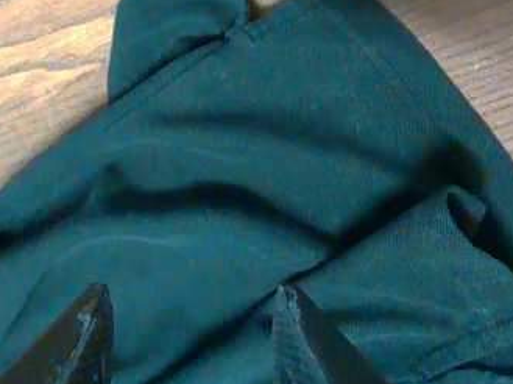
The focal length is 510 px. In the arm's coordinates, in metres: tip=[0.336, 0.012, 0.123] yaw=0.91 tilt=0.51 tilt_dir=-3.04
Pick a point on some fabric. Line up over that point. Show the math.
Fabric: pixel (289, 156)
Where the gripper would land: (303, 202)
Gap right in the picture ≈ -0.007 m
Gap up in the picture ≈ 0.019 m
Picture right, in the arm's axes = (cos(yaw), sin(yaw)) = (cos(0.91), sin(0.91)) = (0.614, 0.790)
Picture up, in the arm's axes = (-sin(yaw), cos(yaw)) = (-0.790, 0.614)
Move = gap right × picture right + gap up × picture up = -0.007 × (0.614, 0.790) + 0.019 × (-0.790, 0.614) = (-0.019, 0.006) m
New position = tip + move = (0.336, 0.012) + (-0.019, 0.006) = (0.317, 0.018) m
Length of the move = √((-0.019)² + 0.006²) = 0.01992 m
Lined up before moving (within 0.02 m)? 0.01992 < 0.02, so yes
